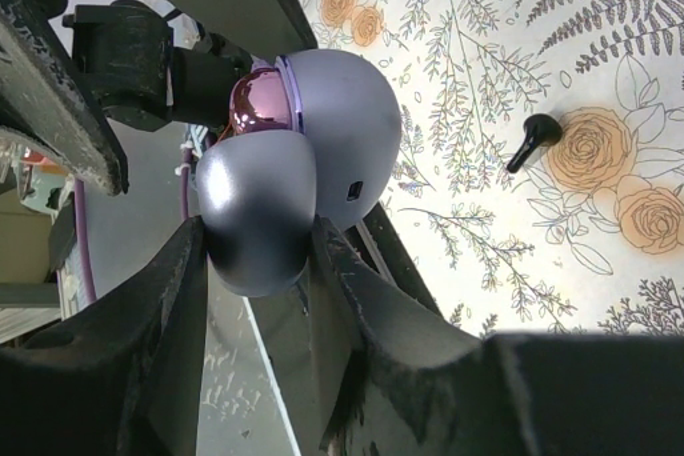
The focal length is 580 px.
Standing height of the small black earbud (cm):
1.6
